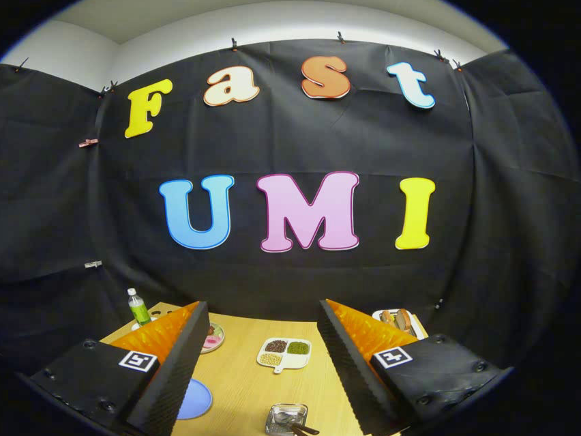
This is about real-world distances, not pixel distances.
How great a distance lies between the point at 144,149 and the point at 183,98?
32.5 centimetres

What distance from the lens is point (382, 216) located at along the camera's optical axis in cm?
76.6

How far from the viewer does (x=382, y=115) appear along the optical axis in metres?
0.72

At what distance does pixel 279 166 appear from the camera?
774mm

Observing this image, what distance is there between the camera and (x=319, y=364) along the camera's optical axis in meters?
0.53

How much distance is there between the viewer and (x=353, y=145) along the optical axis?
744 millimetres

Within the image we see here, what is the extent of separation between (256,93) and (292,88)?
0.475ft

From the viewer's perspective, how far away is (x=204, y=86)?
766mm

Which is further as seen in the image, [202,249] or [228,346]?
[202,249]

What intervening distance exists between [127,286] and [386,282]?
4.175 ft

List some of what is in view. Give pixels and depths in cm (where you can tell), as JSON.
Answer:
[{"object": "green bottle", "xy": [139, 308], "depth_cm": 62.8}, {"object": "small wire cutlery holder", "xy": [284, 417]}, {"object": "blue plate", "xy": [197, 399]}, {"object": "wooden table", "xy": [245, 380], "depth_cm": 46.2}]

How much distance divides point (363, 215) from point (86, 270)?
1.36 meters

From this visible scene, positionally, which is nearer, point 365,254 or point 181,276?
point 365,254

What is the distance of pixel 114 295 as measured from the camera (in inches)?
35.32

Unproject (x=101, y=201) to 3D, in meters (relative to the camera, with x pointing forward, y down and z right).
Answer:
(0.871, -0.103, -0.990)

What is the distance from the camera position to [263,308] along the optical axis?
33.84 inches

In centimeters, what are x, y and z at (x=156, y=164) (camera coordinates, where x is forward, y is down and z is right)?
(82.3, -27.4, -57.7)

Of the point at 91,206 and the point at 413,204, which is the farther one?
the point at 91,206
